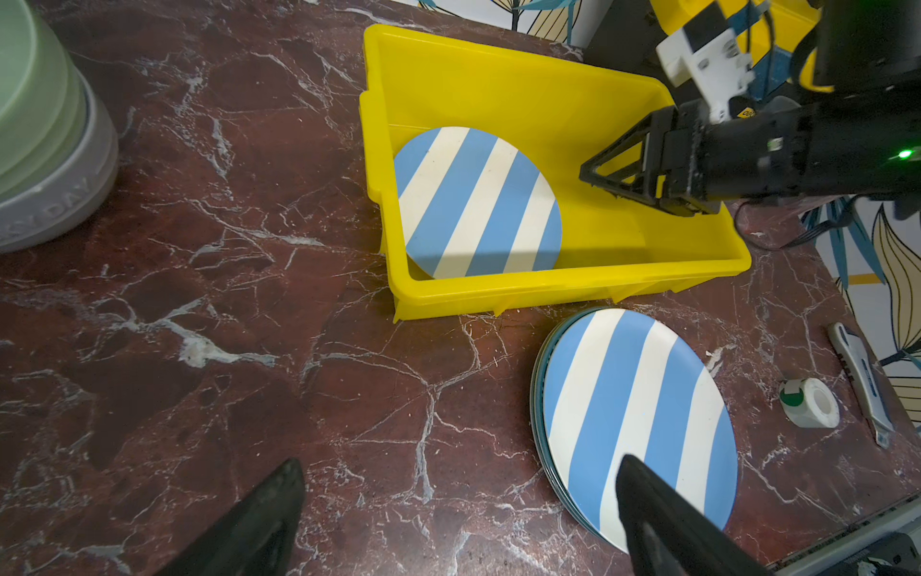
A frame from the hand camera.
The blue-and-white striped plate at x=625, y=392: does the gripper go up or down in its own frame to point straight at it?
Down
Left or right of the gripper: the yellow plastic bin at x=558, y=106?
Right
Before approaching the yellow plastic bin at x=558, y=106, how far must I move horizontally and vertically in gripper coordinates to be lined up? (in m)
Right by 0.124 meters, up by 0.095 meters
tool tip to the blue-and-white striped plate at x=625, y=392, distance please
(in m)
0.286 meters
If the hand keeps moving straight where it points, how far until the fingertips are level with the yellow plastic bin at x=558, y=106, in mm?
378 millimeters
